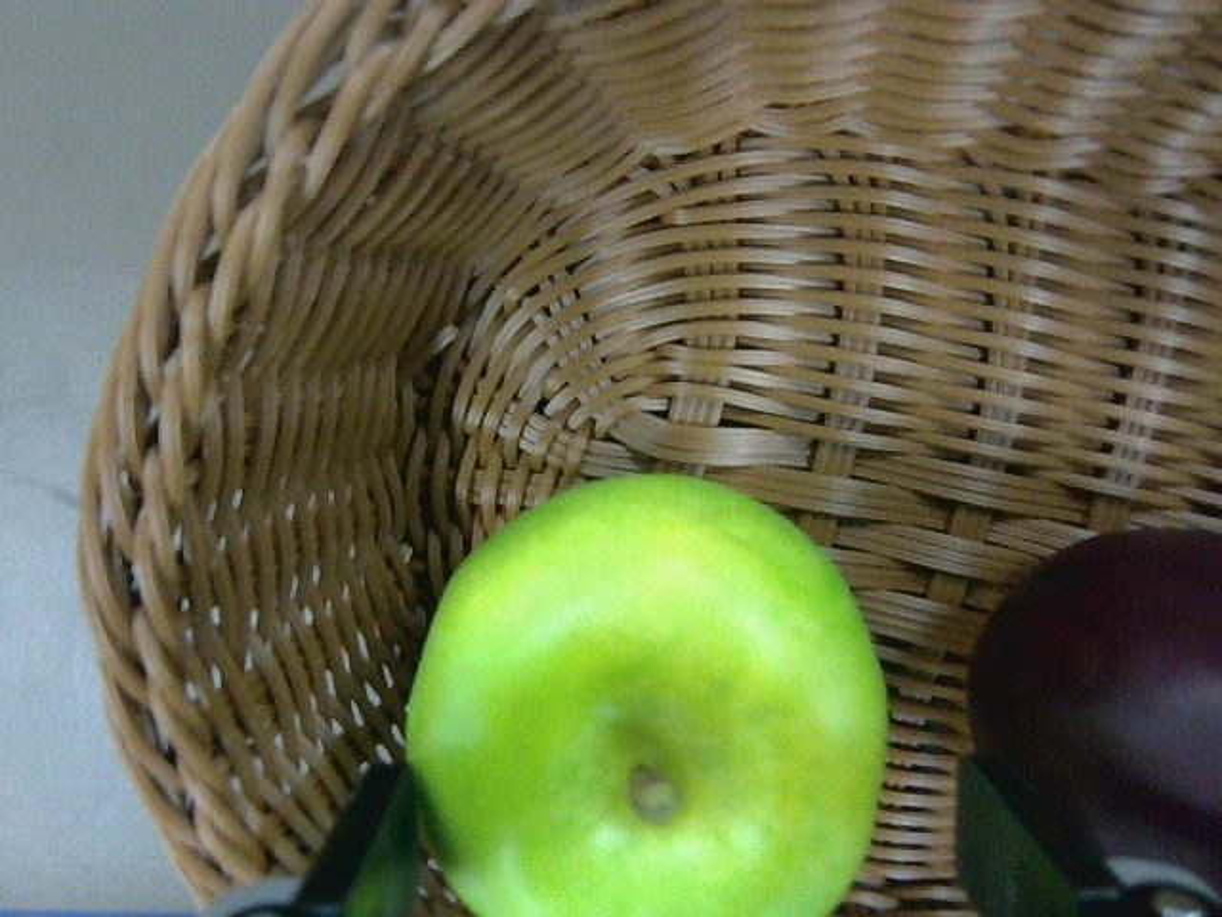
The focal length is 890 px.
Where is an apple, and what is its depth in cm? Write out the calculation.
Location: (646, 707)
Opposite edges: (411, 695), (884, 695)
Apparent span = 884 − 411 = 473 px
Physical span ≈ 7.7 cm
Distance from the camera = focal length × physical span ÷ apparent span = 890 × 7.7 ÷ 473 = 14.5 cm
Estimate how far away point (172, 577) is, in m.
0.140
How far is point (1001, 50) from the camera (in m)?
0.159
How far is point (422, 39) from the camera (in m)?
0.122
